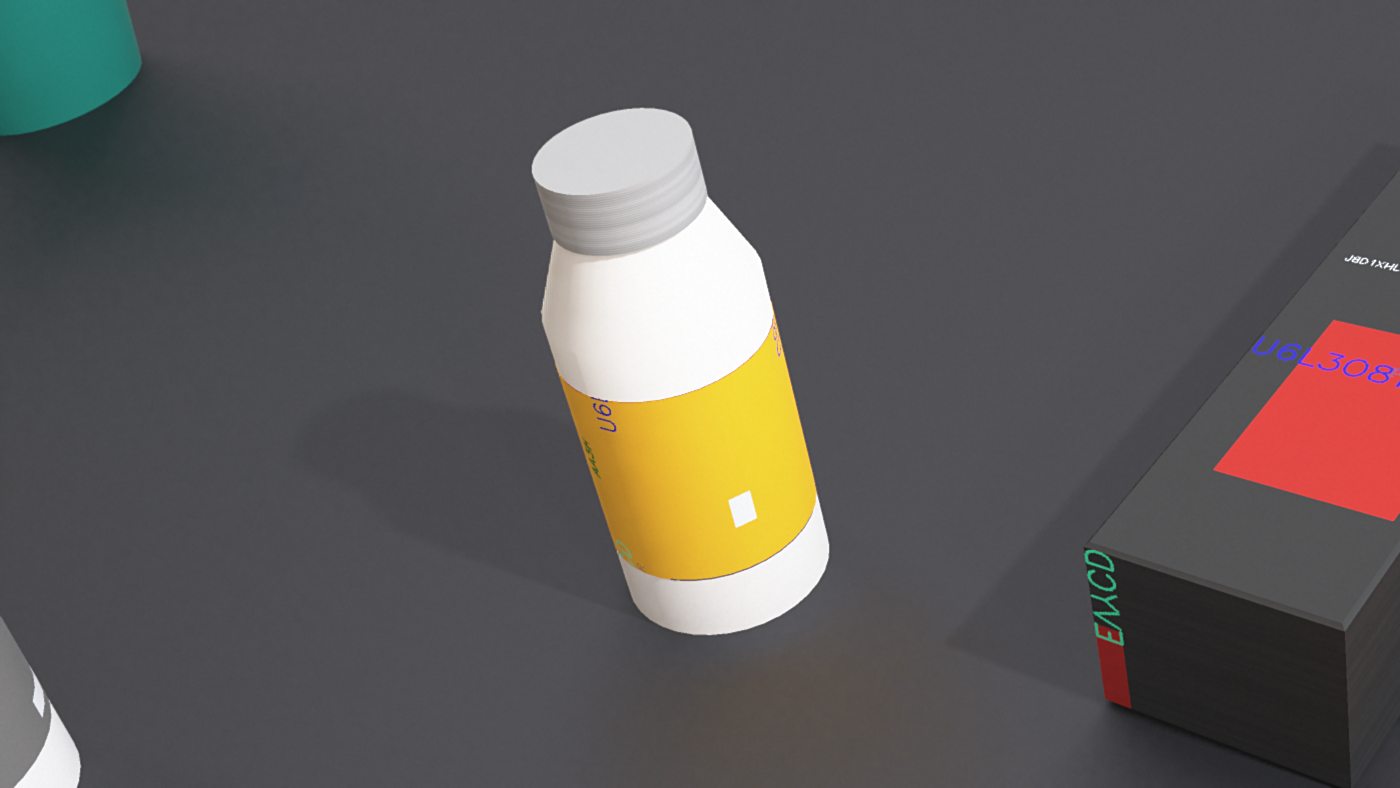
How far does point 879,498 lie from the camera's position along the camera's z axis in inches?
16.67

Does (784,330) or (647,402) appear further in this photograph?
(784,330)

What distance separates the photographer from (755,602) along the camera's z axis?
0.397 meters

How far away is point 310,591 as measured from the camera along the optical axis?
44.1 cm

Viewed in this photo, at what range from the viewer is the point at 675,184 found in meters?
0.352

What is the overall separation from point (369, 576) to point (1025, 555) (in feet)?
0.479

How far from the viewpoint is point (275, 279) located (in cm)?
55.8

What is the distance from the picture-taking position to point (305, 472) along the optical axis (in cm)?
47.9

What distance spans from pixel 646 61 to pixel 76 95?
205 mm

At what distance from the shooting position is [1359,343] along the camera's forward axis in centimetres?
36.7

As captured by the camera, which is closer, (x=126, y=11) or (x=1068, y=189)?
(x=1068, y=189)

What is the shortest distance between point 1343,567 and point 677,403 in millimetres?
121

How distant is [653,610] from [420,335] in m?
0.142

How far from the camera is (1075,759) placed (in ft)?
1.161

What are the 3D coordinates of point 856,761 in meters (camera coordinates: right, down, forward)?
(0.029, 0.068, 0.365)

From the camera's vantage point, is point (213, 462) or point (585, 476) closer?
point (585, 476)

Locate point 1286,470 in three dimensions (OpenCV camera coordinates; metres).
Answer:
(0.102, 0.013, 0.344)
